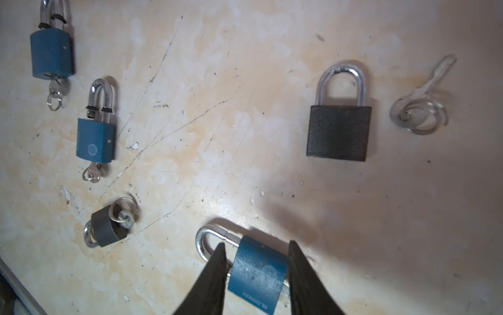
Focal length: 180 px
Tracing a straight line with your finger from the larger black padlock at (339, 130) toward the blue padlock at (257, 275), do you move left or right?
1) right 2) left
2)
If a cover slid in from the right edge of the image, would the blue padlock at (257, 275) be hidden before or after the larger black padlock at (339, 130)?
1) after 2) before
1)
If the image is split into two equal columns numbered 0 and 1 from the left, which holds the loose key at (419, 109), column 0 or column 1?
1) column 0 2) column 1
2)
